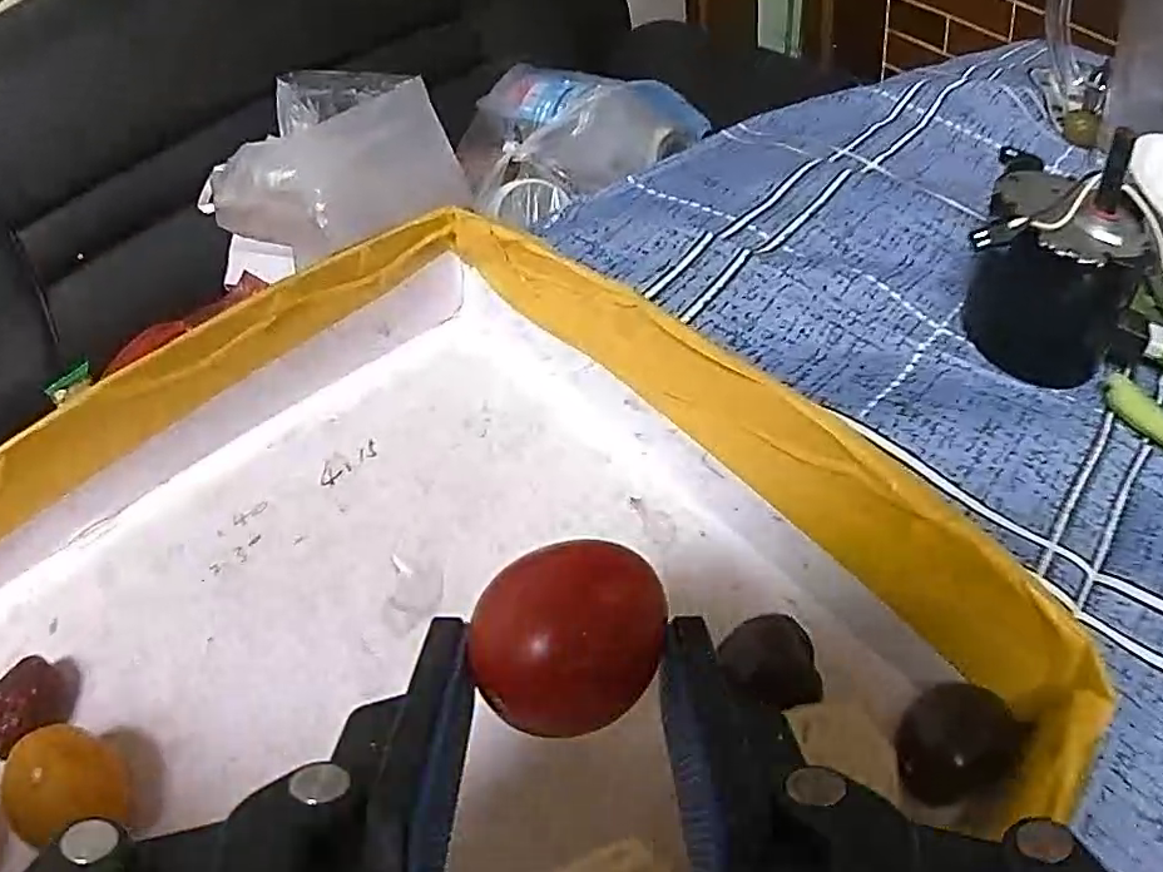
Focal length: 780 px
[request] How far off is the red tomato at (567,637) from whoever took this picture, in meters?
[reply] around 0.106 meters
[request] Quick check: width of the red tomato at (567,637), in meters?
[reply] around 0.029 meters
